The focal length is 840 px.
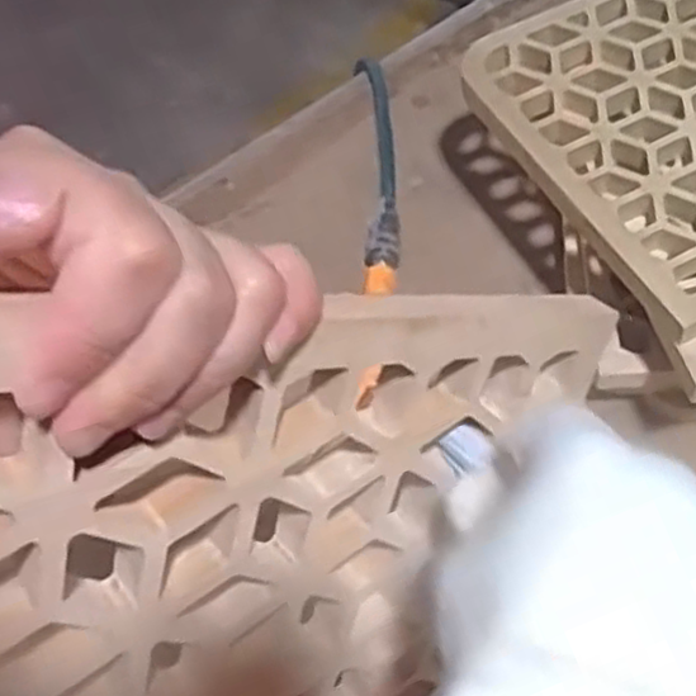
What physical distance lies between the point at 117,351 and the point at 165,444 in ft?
0.14

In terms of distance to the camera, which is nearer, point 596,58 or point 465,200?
point 596,58

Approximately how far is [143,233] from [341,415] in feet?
0.32

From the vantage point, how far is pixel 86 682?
0.847 ft

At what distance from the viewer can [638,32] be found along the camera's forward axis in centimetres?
65.2

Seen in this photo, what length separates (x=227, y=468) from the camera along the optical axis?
25.6cm

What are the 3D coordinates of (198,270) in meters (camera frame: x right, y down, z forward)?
(-0.032, -0.016, 0.204)

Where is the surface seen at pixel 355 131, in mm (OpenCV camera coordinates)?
(13, -190, 818)

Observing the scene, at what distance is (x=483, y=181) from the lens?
758 millimetres

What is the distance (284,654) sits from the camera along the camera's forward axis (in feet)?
1.03

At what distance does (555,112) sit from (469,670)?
0.49 m

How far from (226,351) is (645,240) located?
38.8cm

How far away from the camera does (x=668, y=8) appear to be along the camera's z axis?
0.66 m

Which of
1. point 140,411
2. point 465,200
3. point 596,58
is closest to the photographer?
point 140,411

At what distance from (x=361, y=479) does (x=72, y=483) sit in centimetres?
9.8

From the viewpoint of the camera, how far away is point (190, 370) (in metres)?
0.21

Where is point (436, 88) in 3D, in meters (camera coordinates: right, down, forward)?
(0.090, -0.241, 0.853)

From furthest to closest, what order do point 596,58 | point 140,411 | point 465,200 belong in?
point 465,200 → point 596,58 → point 140,411

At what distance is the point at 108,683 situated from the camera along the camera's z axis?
263 mm

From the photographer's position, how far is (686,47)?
24.87 inches

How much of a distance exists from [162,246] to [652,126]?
482 millimetres

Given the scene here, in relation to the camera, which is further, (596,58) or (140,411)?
(596,58)
